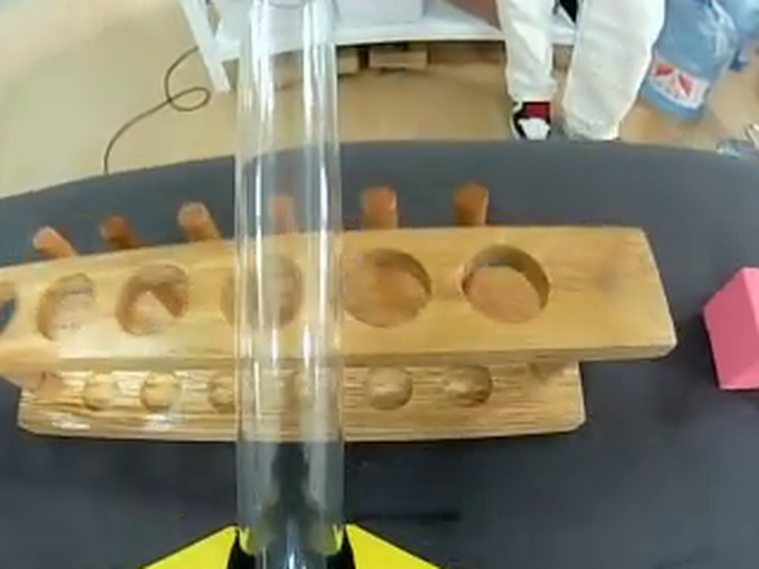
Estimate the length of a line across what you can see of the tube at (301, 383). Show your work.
Physical size ~ 2.0 cm
Opposite edges: (238, 384), (340, 383)
Size in the image = sqrt((340 - 238)**2 + (384 - 383)**2) = 102 px
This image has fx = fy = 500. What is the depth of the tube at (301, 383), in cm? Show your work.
Distance = focal length * physical size / size in the image = 500 * 2.0 / 102 = 9.8 cm
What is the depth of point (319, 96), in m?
0.095
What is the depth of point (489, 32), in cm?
115.8
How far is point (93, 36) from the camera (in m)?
1.818
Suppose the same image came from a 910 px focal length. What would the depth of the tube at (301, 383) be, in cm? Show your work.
Distance = focal length * physical size / size in the image = 910 * 2.0 / 102 = 17.8 cm
